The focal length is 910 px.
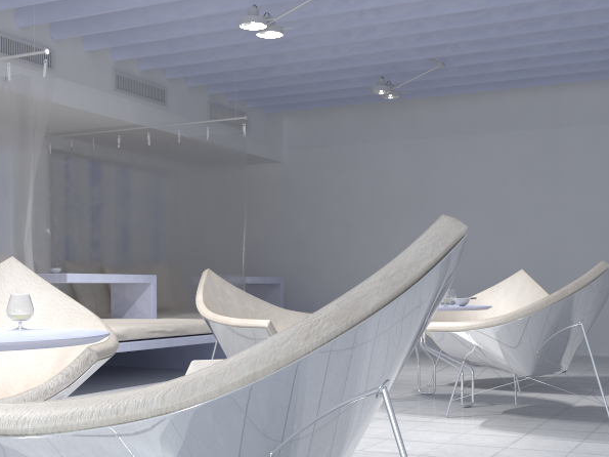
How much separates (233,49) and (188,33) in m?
0.70

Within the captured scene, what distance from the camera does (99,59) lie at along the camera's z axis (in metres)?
7.19

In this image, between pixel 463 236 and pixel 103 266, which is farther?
pixel 103 266

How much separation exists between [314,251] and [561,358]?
5445 millimetres

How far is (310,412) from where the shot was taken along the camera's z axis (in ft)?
4.46

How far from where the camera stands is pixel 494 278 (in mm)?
8772

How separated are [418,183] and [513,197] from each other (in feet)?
3.22

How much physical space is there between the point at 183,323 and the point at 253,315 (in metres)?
0.92

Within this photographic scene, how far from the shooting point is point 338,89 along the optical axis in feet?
28.7

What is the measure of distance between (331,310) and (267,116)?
8.39 meters

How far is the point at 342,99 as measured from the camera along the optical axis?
911 centimetres

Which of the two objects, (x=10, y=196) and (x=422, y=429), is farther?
(x=10, y=196)

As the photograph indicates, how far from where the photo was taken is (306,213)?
31.9 ft

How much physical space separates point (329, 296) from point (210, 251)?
260 centimetres

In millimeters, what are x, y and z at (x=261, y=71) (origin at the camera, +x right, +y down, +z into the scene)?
(-370, -1353, 7924)

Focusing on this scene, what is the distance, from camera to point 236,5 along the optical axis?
600 centimetres

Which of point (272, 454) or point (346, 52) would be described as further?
point (346, 52)

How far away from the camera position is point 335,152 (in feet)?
31.6

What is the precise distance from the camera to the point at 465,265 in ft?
29.2

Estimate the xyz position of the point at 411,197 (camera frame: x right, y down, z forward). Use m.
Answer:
(1.09, -0.31, 9.20)

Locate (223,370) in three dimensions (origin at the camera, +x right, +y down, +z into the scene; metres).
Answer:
(-0.11, 0.20, 1.24)

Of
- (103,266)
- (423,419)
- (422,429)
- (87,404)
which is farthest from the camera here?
(103,266)

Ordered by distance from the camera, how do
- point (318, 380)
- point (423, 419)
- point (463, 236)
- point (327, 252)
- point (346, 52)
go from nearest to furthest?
point (318, 380) → point (463, 236) → point (423, 419) → point (346, 52) → point (327, 252)
